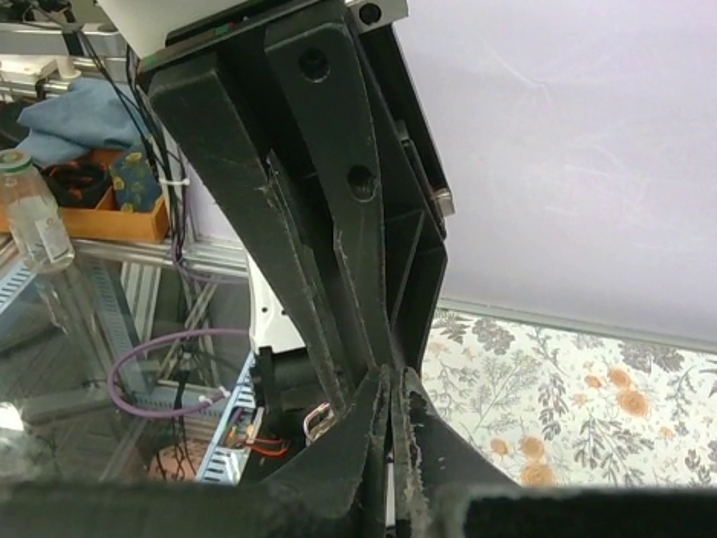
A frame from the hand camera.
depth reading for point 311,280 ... 18 cm.
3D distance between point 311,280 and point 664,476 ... 64 cm.
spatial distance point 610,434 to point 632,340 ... 18 cm.
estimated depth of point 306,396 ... 58 cm.
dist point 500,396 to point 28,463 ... 54 cm.
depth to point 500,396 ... 73 cm.
